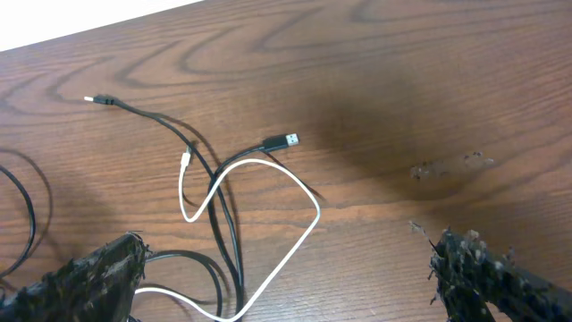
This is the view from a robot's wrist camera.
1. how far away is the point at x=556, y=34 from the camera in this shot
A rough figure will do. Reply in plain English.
0.32 m, roughly.
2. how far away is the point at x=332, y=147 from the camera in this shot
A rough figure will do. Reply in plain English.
0.32 m, roughly.
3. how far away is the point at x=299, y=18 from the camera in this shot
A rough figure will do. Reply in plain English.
0.38 m, roughly.
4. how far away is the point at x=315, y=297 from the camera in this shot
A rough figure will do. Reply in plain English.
0.28 m, roughly.
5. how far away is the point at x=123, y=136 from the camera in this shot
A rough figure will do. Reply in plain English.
0.37 m, roughly.
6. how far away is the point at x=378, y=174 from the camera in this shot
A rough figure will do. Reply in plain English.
0.31 m, roughly.
